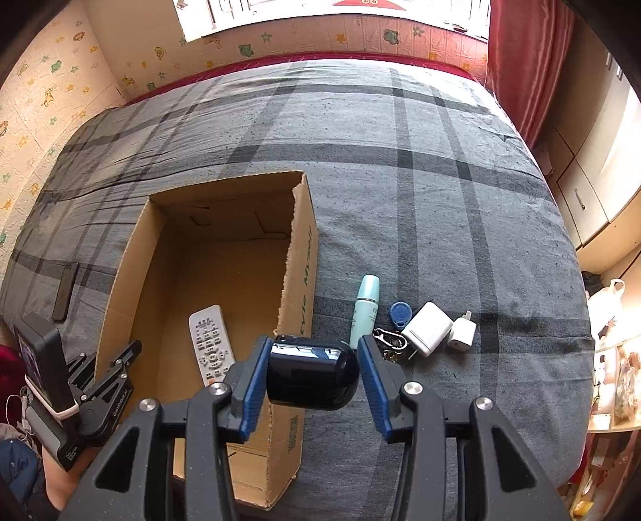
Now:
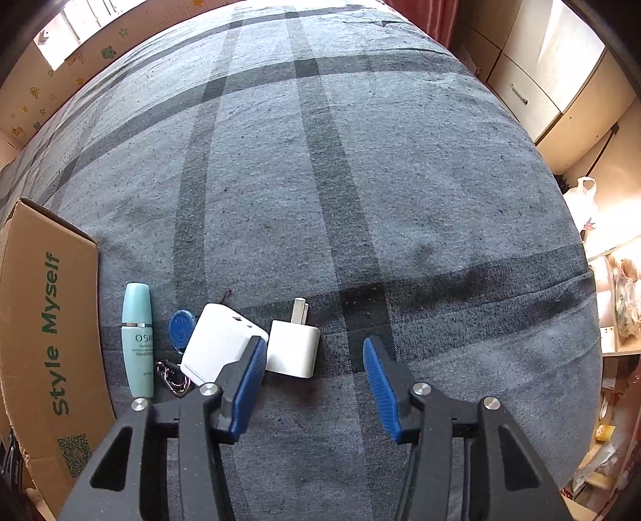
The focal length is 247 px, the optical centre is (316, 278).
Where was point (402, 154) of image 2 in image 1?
[511, 252]
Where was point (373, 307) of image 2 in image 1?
[492, 324]
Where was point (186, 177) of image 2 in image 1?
[401, 222]
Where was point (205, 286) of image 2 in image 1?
[417, 293]
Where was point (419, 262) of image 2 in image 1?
[512, 309]
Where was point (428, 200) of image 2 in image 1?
[519, 281]
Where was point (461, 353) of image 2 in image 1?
[523, 356]
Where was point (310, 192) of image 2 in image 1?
[472, 261]
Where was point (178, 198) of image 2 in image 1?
[397, 234]
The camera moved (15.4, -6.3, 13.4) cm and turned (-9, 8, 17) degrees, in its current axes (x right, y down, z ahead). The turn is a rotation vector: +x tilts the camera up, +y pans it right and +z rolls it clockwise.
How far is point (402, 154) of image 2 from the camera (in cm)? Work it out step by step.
In image 1: (511, 252)
Lens distortion: too large to triangulate
Depth ≈ 17.2 cm
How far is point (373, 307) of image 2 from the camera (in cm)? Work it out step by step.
In image 1: (492, 324)
Lens distortion: too large to triangulate
Depth ≈ 14.7 cm
